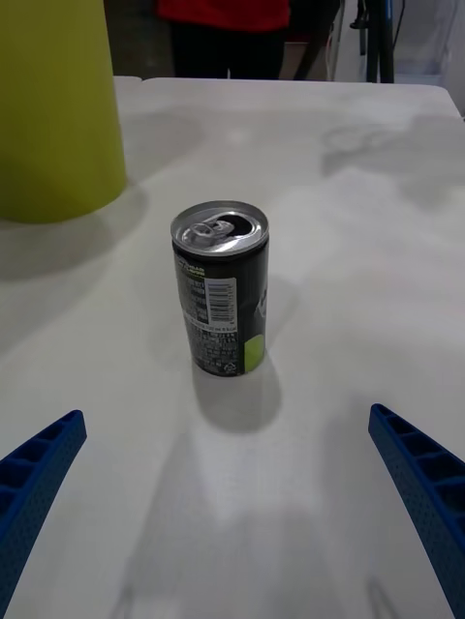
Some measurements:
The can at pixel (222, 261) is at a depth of 18.7 centimeters.
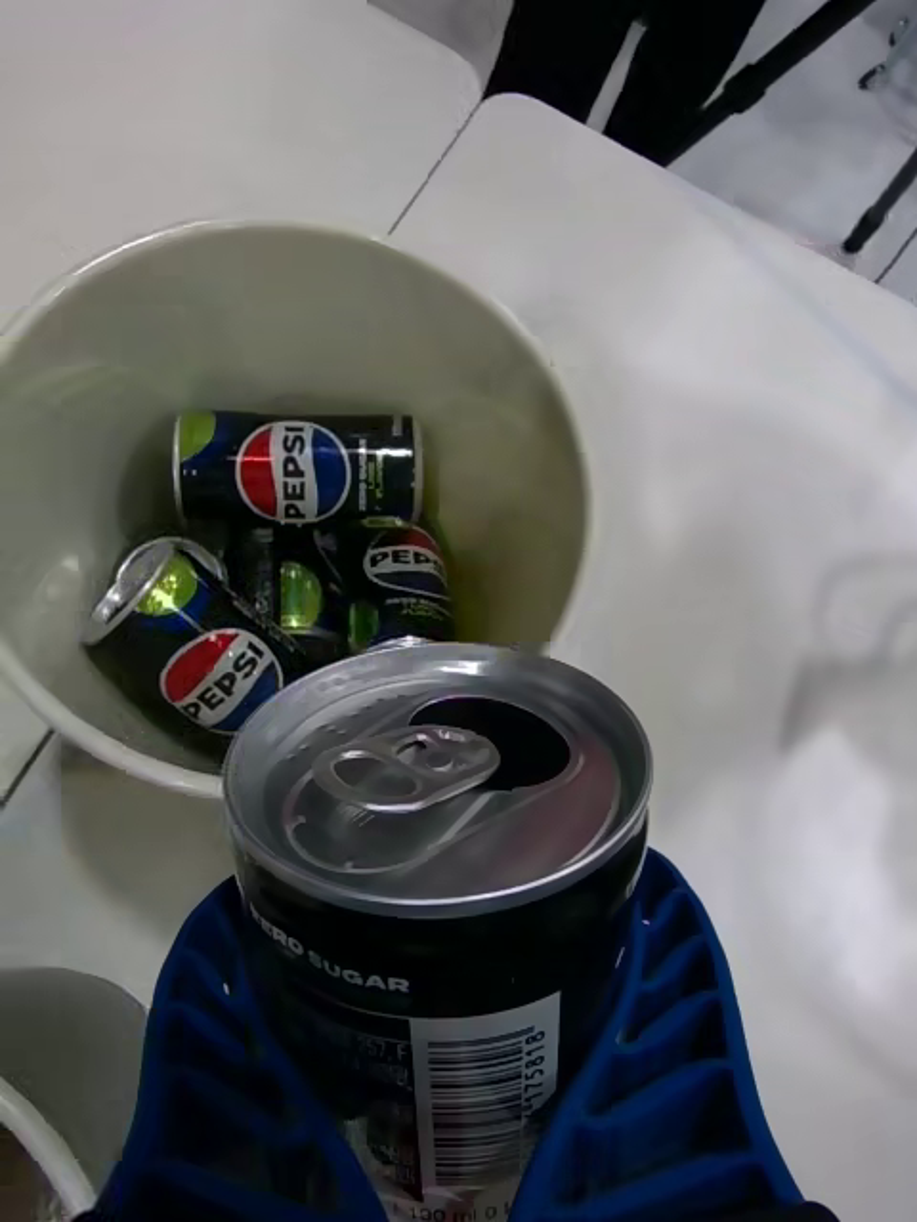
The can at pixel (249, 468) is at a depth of 31.5 centimeters.
